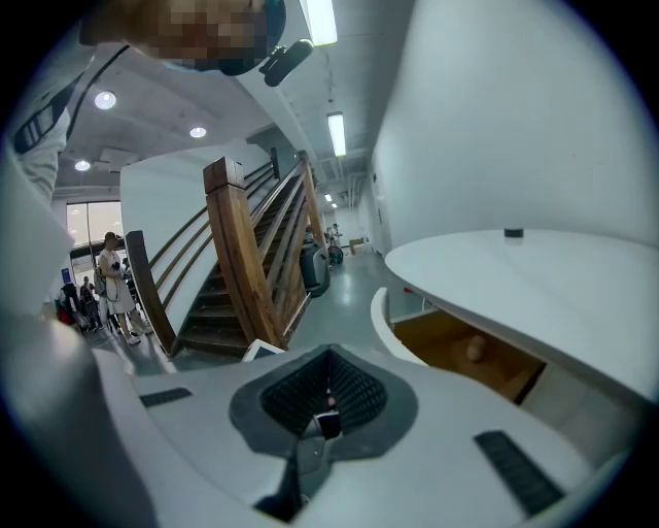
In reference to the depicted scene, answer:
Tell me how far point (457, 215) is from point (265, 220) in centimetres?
210.7

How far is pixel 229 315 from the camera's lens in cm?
123.9

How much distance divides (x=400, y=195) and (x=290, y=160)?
13.844 feet

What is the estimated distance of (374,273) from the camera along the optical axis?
2.638m

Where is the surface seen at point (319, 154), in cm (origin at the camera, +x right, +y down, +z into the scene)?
(-25.7, -241.1, 288.0)

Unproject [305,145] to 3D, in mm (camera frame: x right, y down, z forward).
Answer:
(-450, -2063, 2230)

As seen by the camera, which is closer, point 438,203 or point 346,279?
point 438,203

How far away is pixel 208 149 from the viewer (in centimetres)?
183.9

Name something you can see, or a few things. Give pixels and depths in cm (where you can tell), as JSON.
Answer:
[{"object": "open drawer", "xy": [463, 356]}, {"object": "tabletop", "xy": [535, 269]}, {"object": "wooden staircase", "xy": [242, 257], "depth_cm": 67.2}]

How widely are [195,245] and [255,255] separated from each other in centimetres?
168.2

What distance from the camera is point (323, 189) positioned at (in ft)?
14.609

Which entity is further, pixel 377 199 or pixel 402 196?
pixel 377 199

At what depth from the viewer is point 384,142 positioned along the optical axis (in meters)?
1.744

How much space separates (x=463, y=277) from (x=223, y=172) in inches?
36.11

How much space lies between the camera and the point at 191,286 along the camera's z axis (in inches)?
60.06

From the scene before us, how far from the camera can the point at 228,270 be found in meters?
0.693

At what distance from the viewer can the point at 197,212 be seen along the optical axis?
1.725 meters

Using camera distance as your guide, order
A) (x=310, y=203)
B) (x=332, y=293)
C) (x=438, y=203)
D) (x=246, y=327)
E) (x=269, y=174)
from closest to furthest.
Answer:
(x=246, y=327) < (x=438, y=203) < (x=332, y=293) < (x=310, y=203) < (x=269, y=174)
